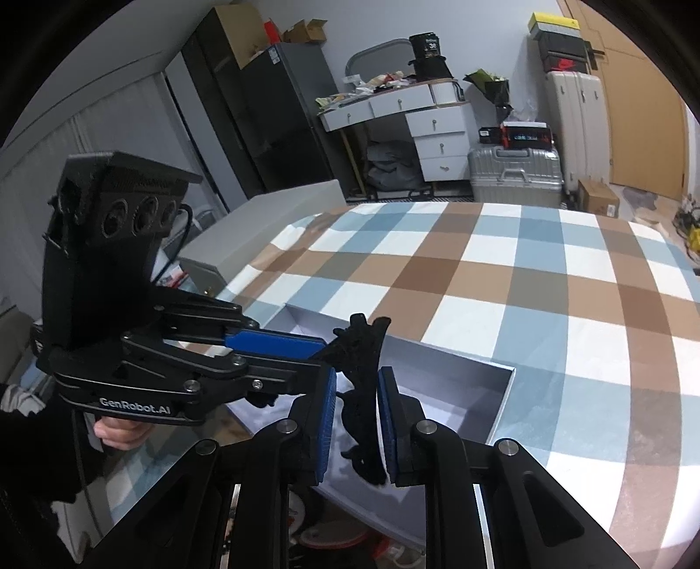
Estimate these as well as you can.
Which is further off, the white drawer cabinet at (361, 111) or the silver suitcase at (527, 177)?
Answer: white drawer cabinet
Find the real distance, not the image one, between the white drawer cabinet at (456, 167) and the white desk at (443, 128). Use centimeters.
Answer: 25.4
